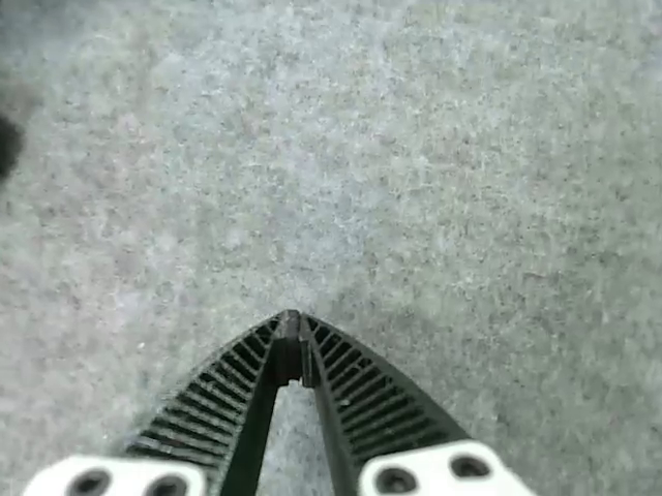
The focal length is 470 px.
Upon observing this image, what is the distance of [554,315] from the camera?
0.456 feet

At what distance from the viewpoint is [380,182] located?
14.9cm

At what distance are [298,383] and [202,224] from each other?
0.058m

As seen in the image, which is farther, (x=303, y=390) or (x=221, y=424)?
(x=303, y=390)

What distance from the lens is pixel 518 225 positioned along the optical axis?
0.144 m

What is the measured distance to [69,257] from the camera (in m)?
0.151

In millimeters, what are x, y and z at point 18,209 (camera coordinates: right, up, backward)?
(-99, 11, -156)

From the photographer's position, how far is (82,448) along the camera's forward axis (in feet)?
0.458

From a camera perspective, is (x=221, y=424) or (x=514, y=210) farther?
(x=514, y=210)

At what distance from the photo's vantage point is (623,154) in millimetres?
146

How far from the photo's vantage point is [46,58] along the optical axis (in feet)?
0.545

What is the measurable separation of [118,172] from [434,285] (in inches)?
4.26

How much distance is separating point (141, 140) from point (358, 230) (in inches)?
3.09

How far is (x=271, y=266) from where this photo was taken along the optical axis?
146 millimetres

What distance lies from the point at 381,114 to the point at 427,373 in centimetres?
8.2

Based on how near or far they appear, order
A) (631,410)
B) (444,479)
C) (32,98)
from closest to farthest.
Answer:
(444,479) < (631,410) < (32,98)

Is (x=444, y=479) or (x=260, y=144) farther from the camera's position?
(x=260, y=144)

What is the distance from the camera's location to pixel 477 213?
146mm

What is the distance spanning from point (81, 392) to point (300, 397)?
0.066 metres

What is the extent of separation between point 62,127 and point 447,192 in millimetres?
130

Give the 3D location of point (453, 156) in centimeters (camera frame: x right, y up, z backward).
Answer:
(4.2, 2.7, -14.9)

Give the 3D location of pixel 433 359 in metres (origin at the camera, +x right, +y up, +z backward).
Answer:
(0.034, -0.034, -0.139)

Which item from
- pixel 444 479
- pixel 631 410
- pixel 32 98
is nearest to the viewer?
pixel 444 479
